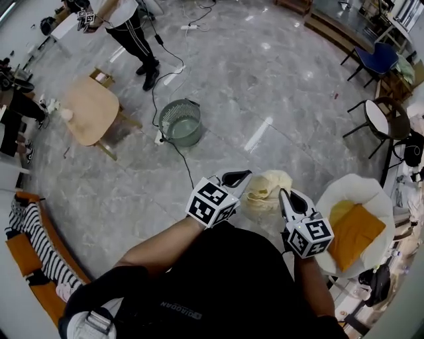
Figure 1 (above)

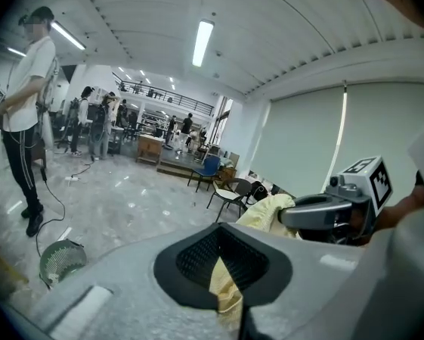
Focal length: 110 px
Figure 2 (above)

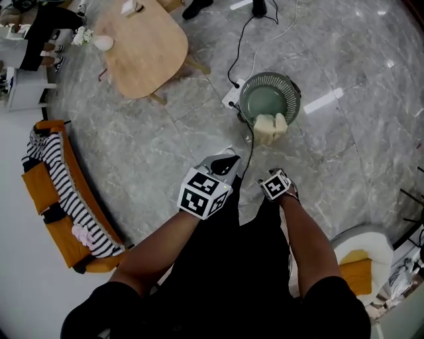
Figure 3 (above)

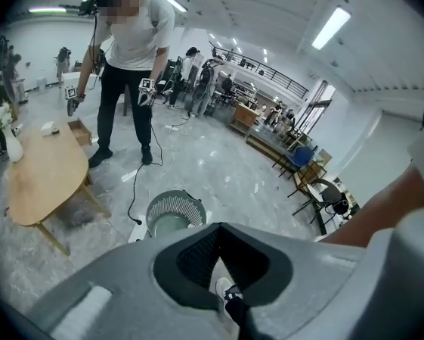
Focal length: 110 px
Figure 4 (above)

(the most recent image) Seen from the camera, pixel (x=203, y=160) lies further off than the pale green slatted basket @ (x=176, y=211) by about 0.76 m.
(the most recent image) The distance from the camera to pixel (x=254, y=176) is 1.79 m.
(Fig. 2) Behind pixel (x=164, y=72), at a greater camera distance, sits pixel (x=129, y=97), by 1.21 m.
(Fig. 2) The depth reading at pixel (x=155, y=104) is 4.04 m.
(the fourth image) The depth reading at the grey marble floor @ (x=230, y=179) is 1.53 m.
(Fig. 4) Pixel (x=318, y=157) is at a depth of 1.88 m.
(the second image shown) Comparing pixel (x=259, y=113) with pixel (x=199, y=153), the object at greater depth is pixel (x=199, y=153).
